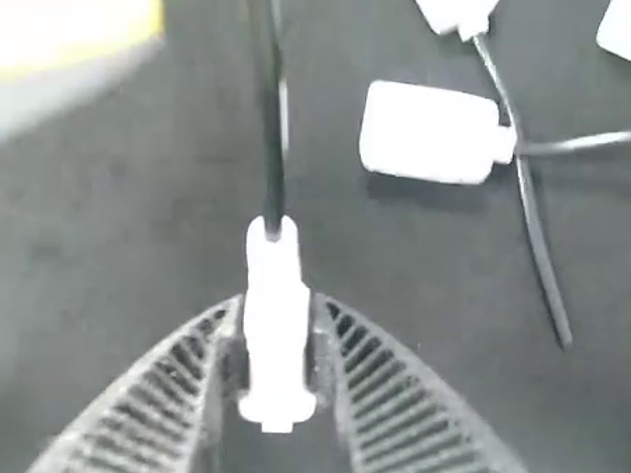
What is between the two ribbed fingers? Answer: A white piece with a dark rod or cable coming out of its end is between the fingers.
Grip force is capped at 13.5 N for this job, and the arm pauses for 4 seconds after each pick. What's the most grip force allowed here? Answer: 13.5 N
What's the distance to the spot at (275, 274) from the camera position? In millimetres, please. Roughly is fine. Digits only. Answer: 136
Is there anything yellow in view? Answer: Yes, at the top left
Please estimate how far the surface at (575, 454) lies from the spot at (275, 274). In millimetres, please. Roughly is fine. Digits only. Answer: 161
Tell me the distance from the viewpoint to the surface at (336, 270). In millimetres, please. Roughly is fine. Digits only. Answer: 253
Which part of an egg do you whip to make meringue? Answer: The egg white
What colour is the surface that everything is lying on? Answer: Gray
